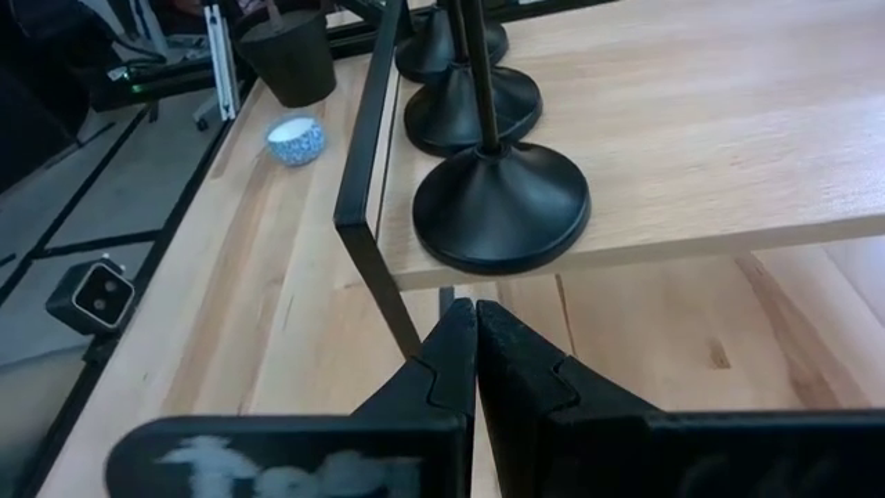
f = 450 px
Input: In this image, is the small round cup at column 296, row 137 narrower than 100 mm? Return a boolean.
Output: True
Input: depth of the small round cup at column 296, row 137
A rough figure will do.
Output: About 0.47 m.
